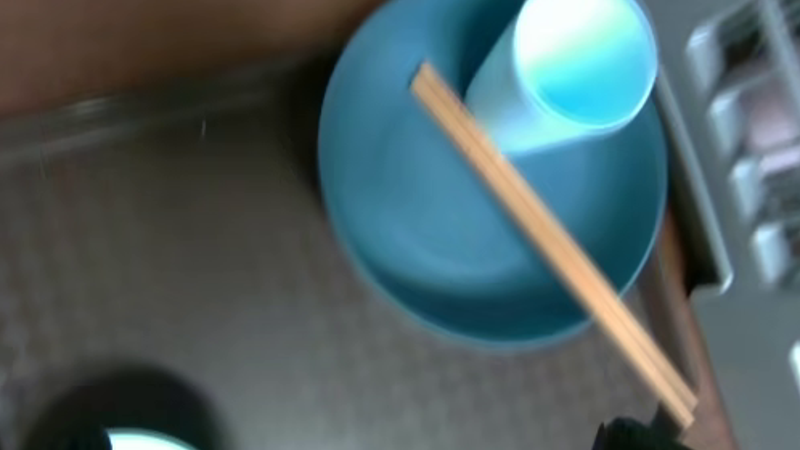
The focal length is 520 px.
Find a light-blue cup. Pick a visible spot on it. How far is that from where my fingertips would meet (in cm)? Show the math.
Where the fingertips would meet: at (345, 449), depth ≈ 9.5 cm
Light-blue cup: at (563, 84), depth ≈ 29.9 cm
Ahead = object depth - fingertip depth = 29.9 - 9.5 = 20.4 cm
Right of the fingertips ≈ 12.3 cm
Down from the fingertips ≈ -13.7 cm
Distance = sqrt(ahead^2 + right^2 + down^2) = sqrt(20.4^2 + 12.3^2 + (-13.7)^2) = 27.5 cm
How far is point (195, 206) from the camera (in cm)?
28.9
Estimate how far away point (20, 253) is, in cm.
26.9
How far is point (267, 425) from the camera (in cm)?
28.9
